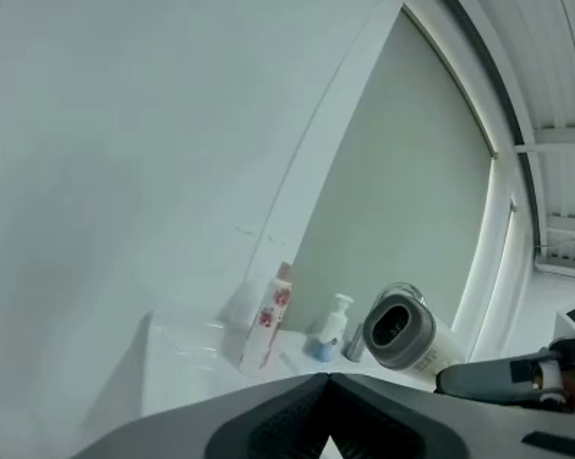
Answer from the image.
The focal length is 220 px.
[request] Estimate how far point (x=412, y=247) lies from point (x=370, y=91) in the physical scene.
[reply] about 67.9 cm
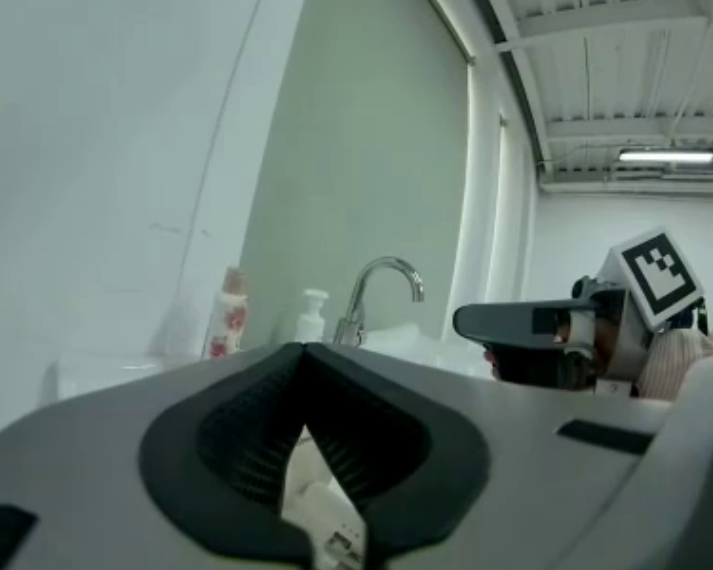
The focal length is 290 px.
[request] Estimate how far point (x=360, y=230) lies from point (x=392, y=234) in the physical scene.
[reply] about 20.0 cm
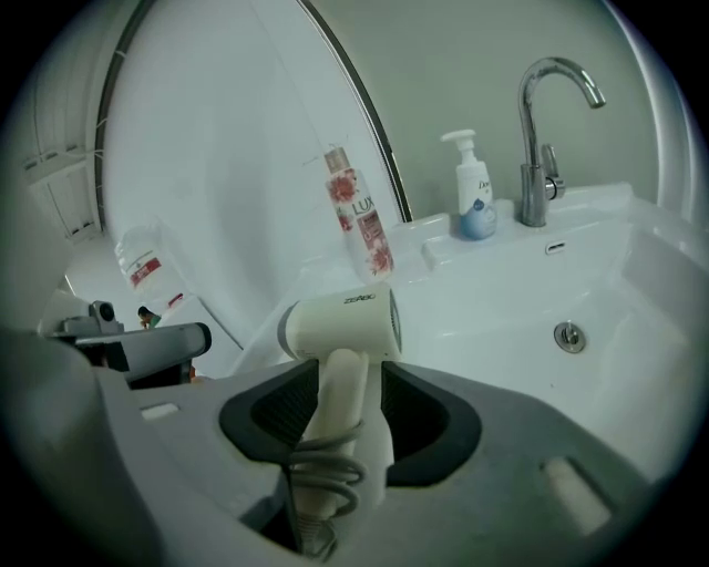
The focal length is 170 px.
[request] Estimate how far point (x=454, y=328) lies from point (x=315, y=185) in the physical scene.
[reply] about 36.7 cm
